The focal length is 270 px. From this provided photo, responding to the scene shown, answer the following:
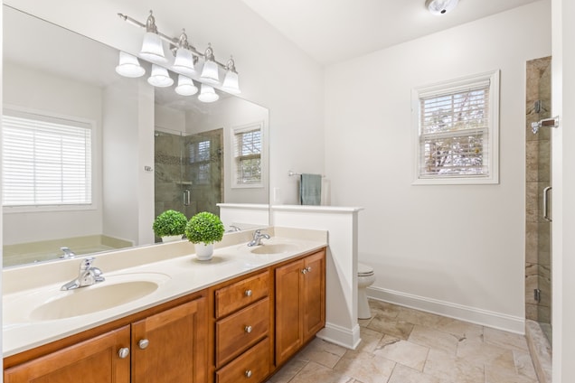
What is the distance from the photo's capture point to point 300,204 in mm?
2820

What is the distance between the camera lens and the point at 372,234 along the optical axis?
9.76 feet

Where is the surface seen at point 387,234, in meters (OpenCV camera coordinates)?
(1.07, 0.46, 2.89)

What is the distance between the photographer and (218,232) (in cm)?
161

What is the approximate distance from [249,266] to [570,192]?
1.44m

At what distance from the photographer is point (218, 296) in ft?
4.19

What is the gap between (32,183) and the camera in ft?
3.87

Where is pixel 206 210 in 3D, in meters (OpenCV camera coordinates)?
(-0.56, 0.13, 1.87)

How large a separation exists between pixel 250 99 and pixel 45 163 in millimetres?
1477

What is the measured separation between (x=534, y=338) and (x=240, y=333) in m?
2.18

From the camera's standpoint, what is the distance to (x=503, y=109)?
2.32 m

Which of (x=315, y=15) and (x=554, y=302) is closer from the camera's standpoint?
(x=554, y=302)

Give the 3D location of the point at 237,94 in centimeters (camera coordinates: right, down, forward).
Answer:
(-40, -77, 214)

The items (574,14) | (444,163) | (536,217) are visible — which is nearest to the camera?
(574,14)

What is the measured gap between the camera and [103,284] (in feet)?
3.93

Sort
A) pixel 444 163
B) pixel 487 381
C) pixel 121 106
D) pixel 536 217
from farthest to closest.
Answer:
pixel 444 163
pixel 536 217
pixel 487 381
pixel 121 106

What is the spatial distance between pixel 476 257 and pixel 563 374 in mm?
1549

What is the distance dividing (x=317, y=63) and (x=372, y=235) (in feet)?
6.86

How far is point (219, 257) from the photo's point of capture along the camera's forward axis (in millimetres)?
1703

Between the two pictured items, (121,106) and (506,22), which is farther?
(506,22)

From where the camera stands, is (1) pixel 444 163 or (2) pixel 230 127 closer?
(2) pixel 230 127

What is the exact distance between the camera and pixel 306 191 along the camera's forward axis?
281 centimetres

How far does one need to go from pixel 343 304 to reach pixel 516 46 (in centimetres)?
260
